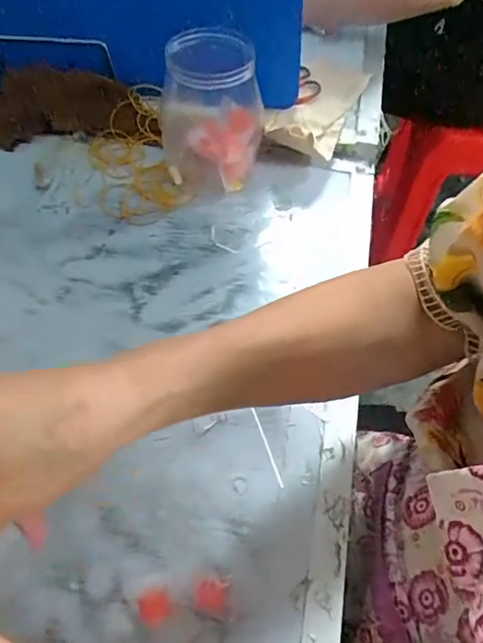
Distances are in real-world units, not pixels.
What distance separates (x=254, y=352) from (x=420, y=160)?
728mm

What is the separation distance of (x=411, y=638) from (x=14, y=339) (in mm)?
397

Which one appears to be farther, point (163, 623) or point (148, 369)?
point (163, 623)

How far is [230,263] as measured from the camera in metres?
0.478

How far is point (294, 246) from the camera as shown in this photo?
19.62 inches

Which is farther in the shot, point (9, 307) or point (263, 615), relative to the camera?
point (9, 307)

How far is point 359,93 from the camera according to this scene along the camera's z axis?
60.3 centimetres

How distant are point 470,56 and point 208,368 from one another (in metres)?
0.708

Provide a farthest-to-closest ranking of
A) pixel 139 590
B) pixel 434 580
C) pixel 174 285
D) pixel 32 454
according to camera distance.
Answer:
pixel 174 285 > pixel 139 590 > pixel 434 580 > pixel 32 454

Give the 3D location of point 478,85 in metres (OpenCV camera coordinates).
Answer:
(0.363, -0.361, 0.754)

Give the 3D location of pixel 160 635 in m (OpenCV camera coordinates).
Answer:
(-0.053, 0.206, 0.323)

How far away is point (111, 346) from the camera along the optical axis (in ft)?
1.451

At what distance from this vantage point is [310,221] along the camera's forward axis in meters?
0.521

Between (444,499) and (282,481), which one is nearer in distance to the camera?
(444,499)

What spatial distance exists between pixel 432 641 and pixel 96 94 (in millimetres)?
689

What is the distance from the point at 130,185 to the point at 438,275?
14.81 inches

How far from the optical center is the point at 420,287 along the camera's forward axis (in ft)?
0.949

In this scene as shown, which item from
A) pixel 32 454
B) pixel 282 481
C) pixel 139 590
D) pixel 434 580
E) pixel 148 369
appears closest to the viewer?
pixel 32 454

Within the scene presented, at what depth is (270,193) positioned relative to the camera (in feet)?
1.742

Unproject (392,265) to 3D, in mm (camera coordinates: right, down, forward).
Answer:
(94, -35, 309)

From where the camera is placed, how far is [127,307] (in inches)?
18.06

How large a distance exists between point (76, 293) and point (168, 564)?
25.8cm

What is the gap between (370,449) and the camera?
16.70 inches
